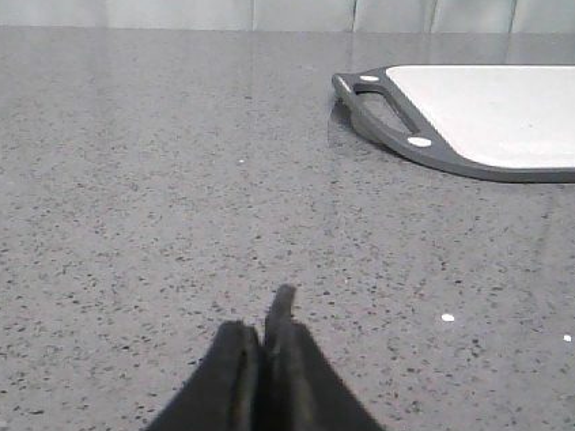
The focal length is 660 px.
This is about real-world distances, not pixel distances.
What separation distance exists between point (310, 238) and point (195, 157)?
0.119 m

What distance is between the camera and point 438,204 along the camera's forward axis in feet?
1.162

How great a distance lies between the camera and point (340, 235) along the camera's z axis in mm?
317

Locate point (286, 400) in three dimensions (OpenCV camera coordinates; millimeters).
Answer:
(0, 27, 97)

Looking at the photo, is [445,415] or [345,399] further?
[445,415]

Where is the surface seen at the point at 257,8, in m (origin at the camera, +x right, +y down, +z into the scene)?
(-0.033, -0.228, 0.737)

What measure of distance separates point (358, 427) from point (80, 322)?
0.606 feet

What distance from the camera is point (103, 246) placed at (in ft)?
0.978

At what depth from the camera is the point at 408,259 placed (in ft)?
0.984

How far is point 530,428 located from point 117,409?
0.128 metres

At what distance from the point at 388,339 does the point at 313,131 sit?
228 mm

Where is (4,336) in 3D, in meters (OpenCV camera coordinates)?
(-0.102, 0.043, 0.238)

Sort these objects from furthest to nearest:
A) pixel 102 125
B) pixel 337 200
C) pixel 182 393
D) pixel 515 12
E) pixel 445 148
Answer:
pixel 515 12, pixel 102 125, pixel 445 148, pixel 337 200, pixel 182 393

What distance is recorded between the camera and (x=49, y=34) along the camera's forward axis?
684 millimetres

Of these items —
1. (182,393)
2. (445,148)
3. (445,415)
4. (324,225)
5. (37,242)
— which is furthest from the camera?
(445,148)

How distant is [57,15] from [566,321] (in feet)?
2.077

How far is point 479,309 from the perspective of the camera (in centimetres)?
26.7

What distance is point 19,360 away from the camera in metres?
0.226

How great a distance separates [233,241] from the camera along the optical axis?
1.012ft

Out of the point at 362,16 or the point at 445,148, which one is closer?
the point at 445,148

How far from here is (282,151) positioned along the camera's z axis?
0.413 meters

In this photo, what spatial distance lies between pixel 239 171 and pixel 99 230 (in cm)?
9.8
